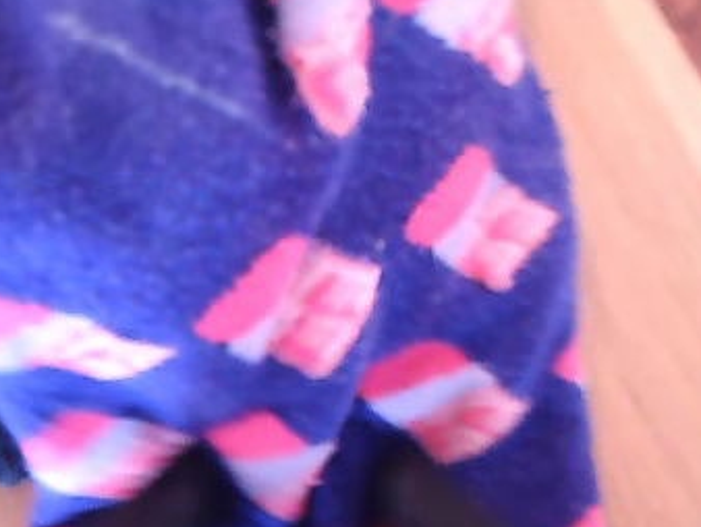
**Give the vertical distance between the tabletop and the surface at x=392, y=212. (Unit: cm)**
4.1 cm

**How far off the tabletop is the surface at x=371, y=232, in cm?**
4.2 cm

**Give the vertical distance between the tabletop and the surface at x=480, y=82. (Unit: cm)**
4.0 cm

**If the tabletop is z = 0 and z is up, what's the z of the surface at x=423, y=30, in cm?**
4.4 cm

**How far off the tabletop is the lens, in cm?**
13.8 cm

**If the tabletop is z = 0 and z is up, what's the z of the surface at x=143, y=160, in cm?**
5.9 cm

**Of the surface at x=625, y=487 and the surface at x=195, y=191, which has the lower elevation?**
The surface at x=625, y=487

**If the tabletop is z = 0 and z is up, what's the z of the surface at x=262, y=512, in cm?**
2.7 cm

